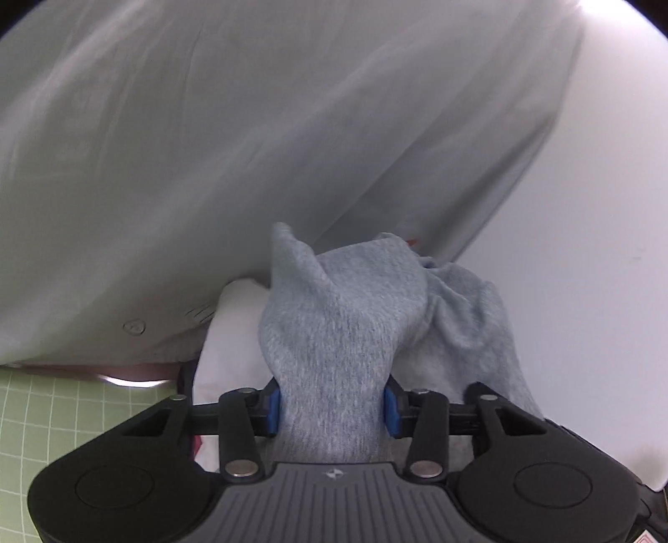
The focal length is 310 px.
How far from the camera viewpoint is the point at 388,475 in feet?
0.202

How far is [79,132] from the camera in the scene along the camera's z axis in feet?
0.495

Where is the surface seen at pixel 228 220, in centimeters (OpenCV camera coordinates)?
(-8.5, -7.9, 25.7)

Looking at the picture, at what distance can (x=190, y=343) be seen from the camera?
0.399 m

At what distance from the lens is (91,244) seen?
0.219 metres

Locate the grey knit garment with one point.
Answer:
(346, 317)

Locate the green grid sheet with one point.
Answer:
(25, 418)

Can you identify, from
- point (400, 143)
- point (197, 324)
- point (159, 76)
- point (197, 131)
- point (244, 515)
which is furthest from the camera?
point (197, 324)

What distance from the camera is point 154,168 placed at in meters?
0.198

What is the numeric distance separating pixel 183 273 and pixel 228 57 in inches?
7.69

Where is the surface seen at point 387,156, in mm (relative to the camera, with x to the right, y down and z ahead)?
(48, -132, 247)

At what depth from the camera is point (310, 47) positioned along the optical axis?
0.550 ft

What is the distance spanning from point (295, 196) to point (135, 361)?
0.307 metres

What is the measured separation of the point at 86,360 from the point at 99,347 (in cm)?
3.7

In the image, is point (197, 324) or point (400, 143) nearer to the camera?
point (400, 143)

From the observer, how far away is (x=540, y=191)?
0.280 metres

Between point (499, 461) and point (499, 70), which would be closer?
point (499, 461)

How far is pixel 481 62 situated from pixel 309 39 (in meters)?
0.151

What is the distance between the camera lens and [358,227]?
12.18 inches
